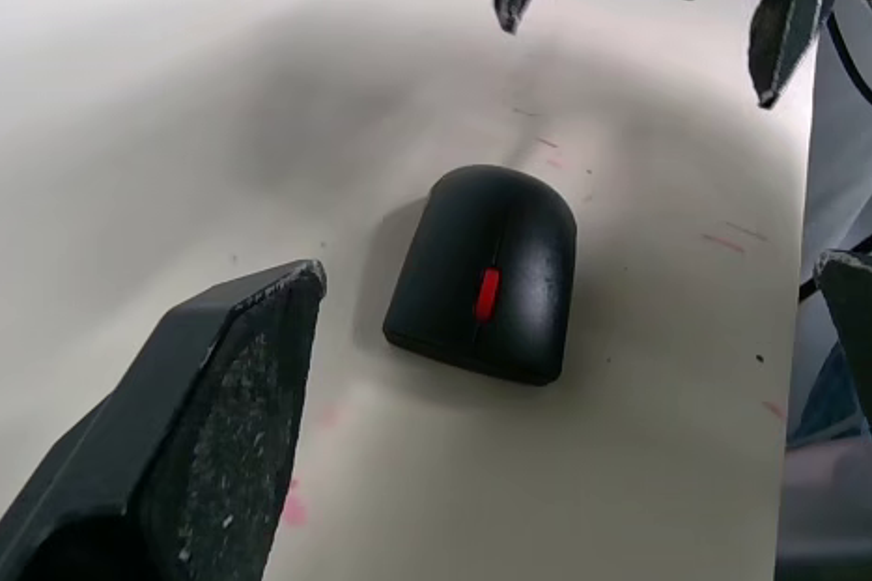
the mouse at <484, 290> width estimate - 0.055 m
